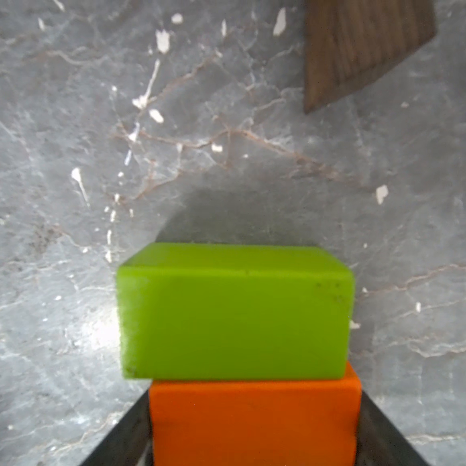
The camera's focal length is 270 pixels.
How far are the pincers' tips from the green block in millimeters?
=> 46
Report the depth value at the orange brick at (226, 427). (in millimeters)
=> 70
